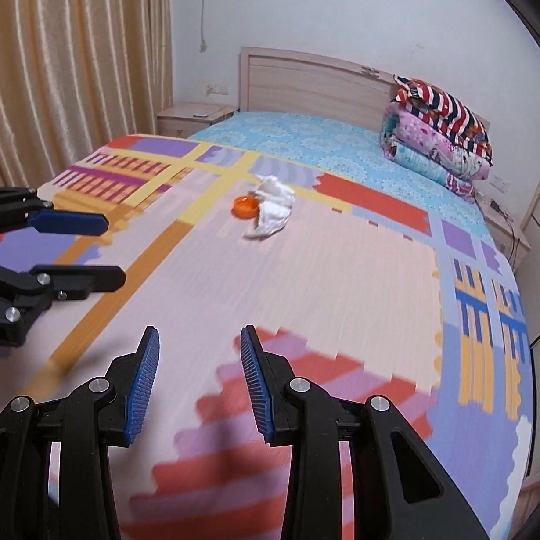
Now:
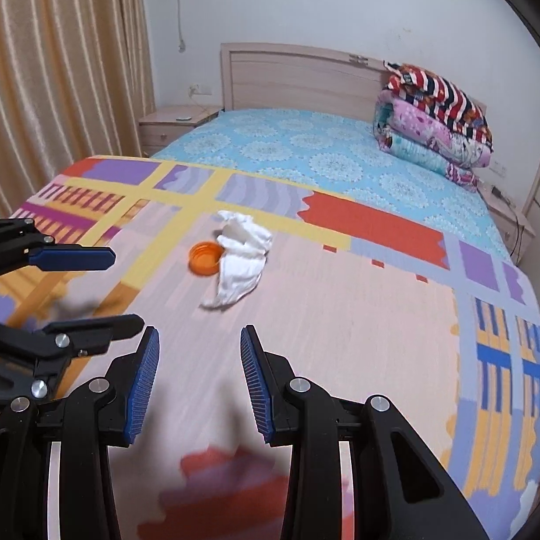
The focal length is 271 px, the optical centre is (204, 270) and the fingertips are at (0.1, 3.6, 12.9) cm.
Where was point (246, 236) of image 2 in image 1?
[277, 192]
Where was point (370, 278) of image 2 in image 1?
[368, 232]
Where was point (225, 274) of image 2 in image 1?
[264, 212]
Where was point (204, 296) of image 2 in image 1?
[245, 230]
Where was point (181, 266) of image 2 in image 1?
[226, 212]
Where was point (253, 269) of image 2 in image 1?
[283, 213]
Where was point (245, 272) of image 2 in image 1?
[277, 213]
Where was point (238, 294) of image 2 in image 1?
[272, 229]
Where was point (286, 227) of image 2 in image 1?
[303, 194]
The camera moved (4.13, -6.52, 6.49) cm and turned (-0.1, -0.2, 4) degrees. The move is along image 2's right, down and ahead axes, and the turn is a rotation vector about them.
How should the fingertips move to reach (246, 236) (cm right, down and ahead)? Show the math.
Same point in image 1: (277, 192)
Lens distortion: too large to triangulate
Depth by eye: about 21.2 cm
Right of the camera = (x - centre x) * depth / focal length = (246 - 204) * 21.2 / 271 = 3.3 cm
Down from the camera = (y - centre y) * depth / focal length = (236 - 270) * 21.2 / 271 = -2.7 cm
From the fingertips = (right, down, depth) - fingertips = (3.3, -2.7, 21.2) - (0.1, 3.6, 12.9) = (3.2, -6.3, 8.3) cm
Between the fingers? no
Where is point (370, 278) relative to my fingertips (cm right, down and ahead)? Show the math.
Same point in image 1: (368, 232)
Lens distortion: too large to triangulate
Depth by eye: about 20.6 cm
Right of the camera: about 14.7 cm
Down from the camera: about 0.7 cm
From the fingertips = (right, down, depth) - fingertips = (14.7, 0.7, 20.6) - (0.1, 3.6, 12.9) = (14.6, -2.9, 7.7) cm
Between the fingers? no
